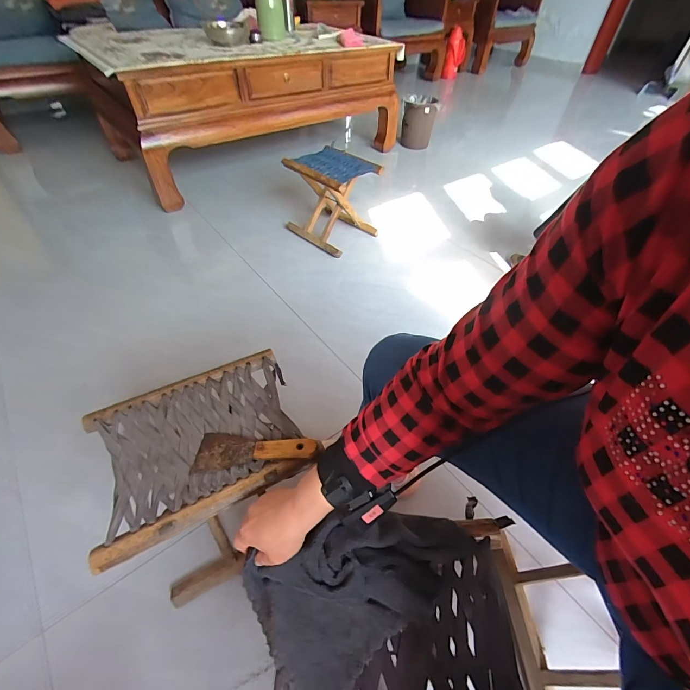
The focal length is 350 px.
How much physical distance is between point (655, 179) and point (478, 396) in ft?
0.59

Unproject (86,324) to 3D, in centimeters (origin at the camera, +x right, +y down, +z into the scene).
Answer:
(-85.5, -6.5, 117.3)

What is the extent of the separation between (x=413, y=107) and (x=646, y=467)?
235.8 cm

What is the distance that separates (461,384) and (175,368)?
1054 millimetres

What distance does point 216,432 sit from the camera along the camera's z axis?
56.3 cm

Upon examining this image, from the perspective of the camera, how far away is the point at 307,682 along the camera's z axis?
1.169 feet

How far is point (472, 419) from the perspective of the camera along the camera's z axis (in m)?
0.32

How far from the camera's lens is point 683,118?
15.9 cm

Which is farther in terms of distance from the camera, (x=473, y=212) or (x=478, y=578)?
(x=473, y=212)

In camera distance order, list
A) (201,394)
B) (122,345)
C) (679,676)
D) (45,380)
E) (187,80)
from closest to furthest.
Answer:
(679,676)
(201,394)
(45,380)
(122,345)
(187,80)

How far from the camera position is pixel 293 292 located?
4.093 ft

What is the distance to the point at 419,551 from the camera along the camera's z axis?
0.43 meters

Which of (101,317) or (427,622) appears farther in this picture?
(101,317)

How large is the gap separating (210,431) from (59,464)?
0.54m

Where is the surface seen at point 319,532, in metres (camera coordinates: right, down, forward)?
(-0.031, 0.230, 0.424)

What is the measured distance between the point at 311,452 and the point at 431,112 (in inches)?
82.42

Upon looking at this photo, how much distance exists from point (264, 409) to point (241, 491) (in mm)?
149

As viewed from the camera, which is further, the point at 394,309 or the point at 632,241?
the point at 394,309

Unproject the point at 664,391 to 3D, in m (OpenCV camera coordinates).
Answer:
(0.171, 0.025, 0.182)

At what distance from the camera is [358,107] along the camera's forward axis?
6.387 ft

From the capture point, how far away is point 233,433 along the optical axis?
1.857ft

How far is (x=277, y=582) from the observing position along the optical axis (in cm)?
41.5

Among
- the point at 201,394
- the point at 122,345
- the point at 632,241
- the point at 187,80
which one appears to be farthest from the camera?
the point at 187,80
